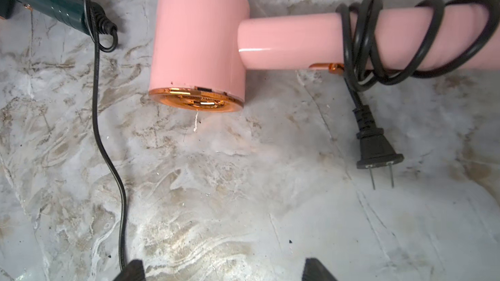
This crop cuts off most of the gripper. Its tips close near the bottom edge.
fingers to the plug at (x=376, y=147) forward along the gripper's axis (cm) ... 8.2
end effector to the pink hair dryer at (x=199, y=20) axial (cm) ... 10.6
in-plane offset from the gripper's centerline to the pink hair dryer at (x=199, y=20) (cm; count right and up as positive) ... [-1.8, +8.7]
